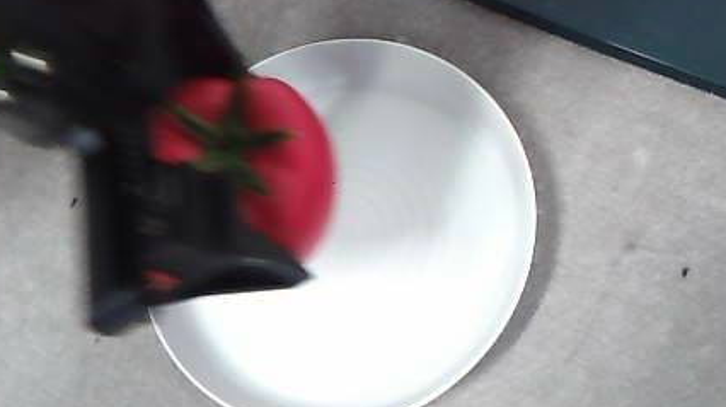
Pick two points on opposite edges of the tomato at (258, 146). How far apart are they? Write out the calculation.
True size ≈ 5.8 cm
Opposite edges: (175, 87), (331, 198)
Size in the image = √((331 - 175)² + (198 - 87)²) = 191 px
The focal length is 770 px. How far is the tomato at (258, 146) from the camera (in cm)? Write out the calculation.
Distance from the camera = focal length · true size / size in the image = 770 · 5.8 / 191 = 23.4 cm
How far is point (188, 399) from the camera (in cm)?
36.3
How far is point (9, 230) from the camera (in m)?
0.409
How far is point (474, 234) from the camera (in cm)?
34.2
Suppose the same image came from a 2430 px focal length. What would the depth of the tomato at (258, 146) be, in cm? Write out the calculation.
Distance from the camera = focal length · true size / size in the image = 2430 · 5.8 / 191 = 73.8 cm
